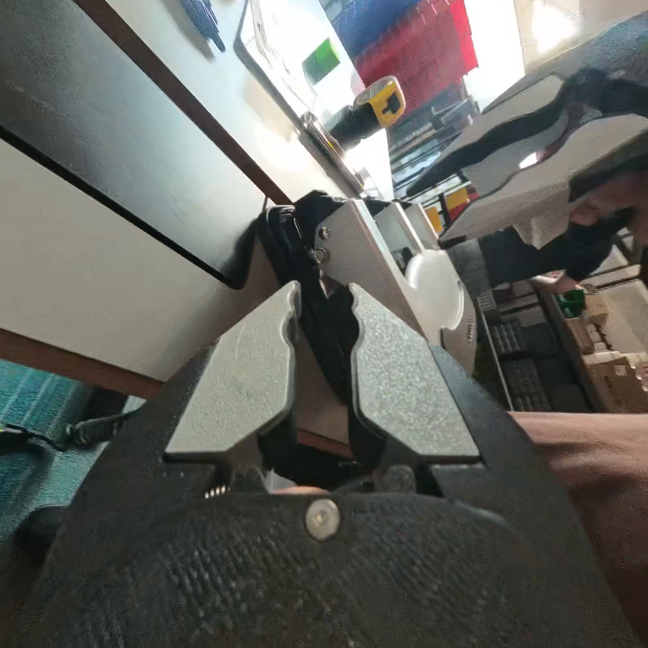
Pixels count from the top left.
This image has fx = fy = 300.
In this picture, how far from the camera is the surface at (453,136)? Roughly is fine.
2.83 metres
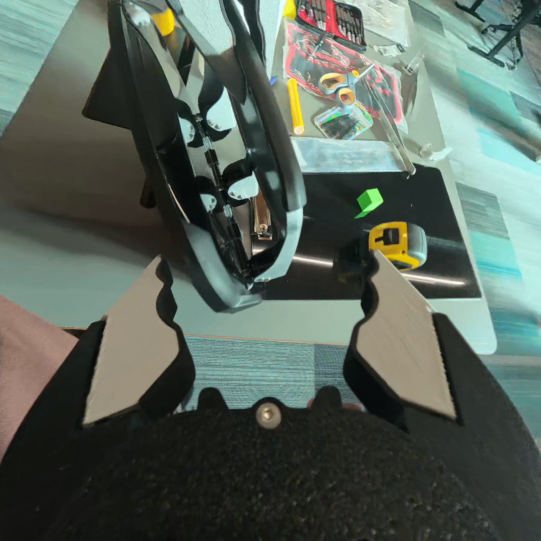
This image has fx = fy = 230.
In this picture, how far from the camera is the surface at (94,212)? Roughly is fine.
0.27 metres
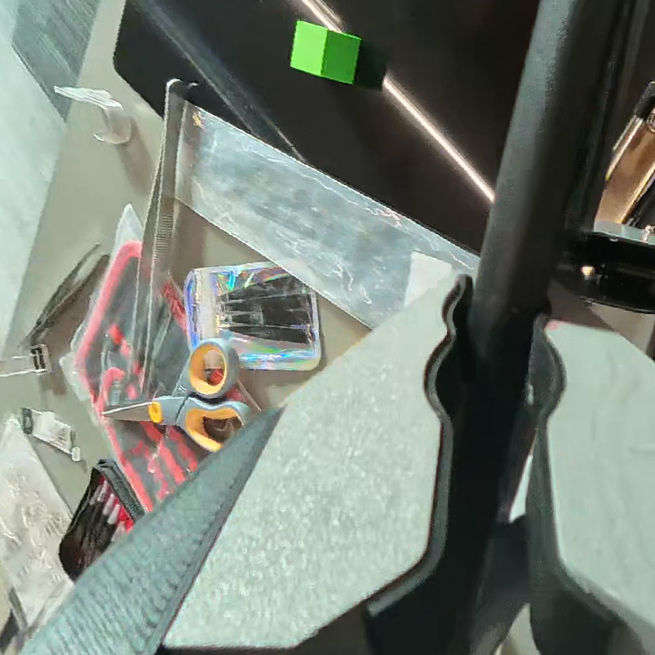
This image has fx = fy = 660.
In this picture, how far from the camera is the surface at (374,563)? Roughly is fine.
0.07 metres
